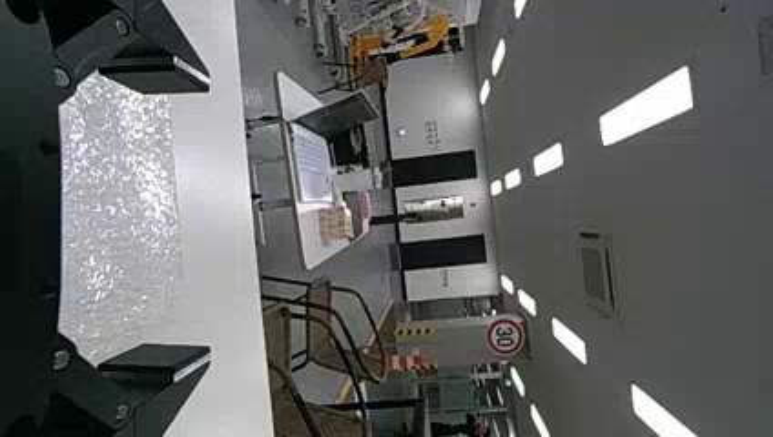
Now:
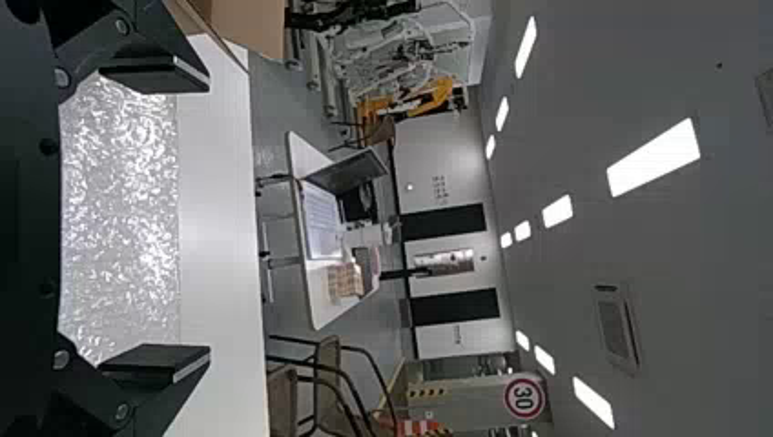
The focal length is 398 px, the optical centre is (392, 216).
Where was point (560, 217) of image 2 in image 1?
[550, 166]
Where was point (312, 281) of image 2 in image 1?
[303, 223]
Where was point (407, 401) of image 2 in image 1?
[395, 338]
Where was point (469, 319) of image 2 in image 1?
[457, 264]
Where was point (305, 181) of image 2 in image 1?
[295, 123]
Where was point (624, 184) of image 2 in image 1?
[616, 134]
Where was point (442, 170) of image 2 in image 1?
[434, 115]
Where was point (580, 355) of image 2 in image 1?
[561, 298]
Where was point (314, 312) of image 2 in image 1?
[306, 253]
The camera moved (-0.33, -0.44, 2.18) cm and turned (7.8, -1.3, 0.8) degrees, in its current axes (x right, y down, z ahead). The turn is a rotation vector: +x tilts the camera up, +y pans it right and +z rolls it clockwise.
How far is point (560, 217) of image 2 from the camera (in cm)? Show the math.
Match in image 1: (550, 166)
Lens distortion: small
Without the rotation = (550, 166) rotated by (-7.8, 1.3, -0.8) degrees = (559, 218)
Parallax in x = 559 − 560 = -1 px, too small to triangulate
Depth ≈ 511.2 cm
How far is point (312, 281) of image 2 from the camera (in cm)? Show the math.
Match in image 1: (303, 223)
Lens distortion: small
Without the rotation = (303, 223) rotated by (-7.8, 1.3, -0.8) degrees = (312, 279)
Parallax in y = 279 − 281 = -2 px, too small to triangulate
Depth ≈ 116.3 cm
